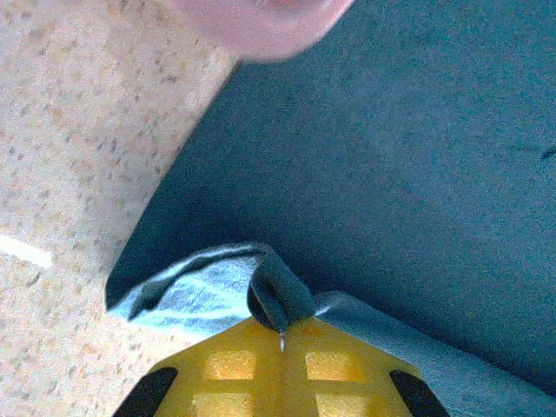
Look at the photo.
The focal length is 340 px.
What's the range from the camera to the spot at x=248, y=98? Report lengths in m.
About 0.148 metres from the camera.
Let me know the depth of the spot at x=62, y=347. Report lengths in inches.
I'd say 6.4 inches.
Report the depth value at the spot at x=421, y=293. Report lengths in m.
It's 0.226 metres away.
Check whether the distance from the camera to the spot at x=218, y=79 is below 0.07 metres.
no
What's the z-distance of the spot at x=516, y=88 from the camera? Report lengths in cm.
The depth is 19.3 centimetres.
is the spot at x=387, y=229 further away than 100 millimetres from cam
yes
